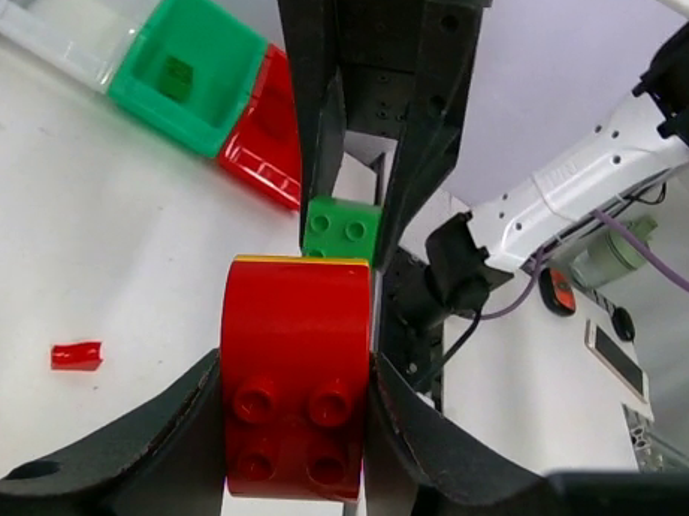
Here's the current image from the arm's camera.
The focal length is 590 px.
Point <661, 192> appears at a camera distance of 0.866 metres.
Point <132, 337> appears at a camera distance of 0.465 metres.
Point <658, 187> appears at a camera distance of 0.856 metres.
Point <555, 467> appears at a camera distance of 0.739 metres.
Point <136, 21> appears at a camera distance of 0.689 metres.
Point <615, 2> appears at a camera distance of 0.728 metres.
